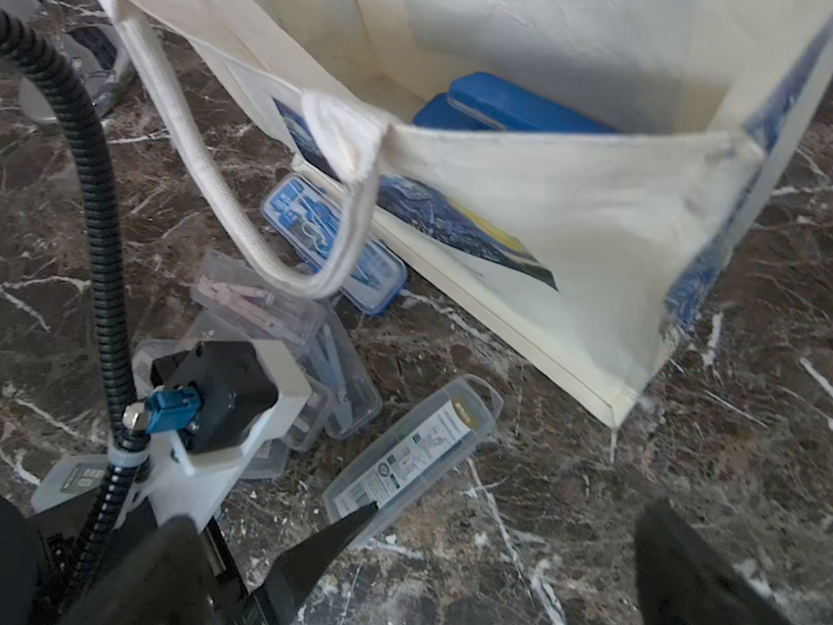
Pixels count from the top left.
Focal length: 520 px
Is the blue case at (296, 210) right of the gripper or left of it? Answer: Left.
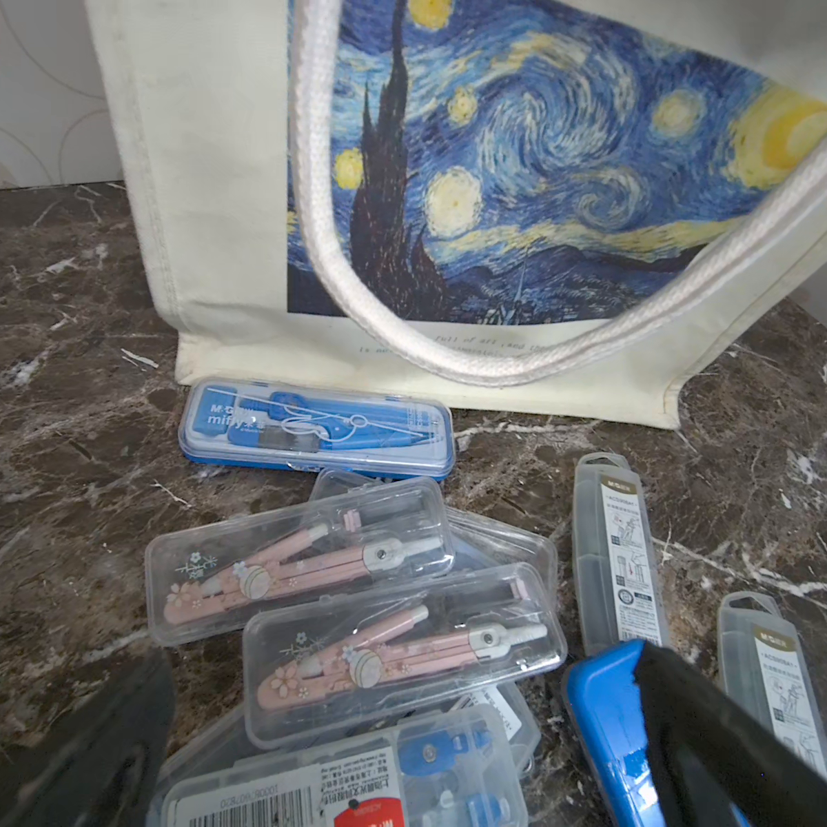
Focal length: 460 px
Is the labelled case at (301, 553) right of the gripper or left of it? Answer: Left.
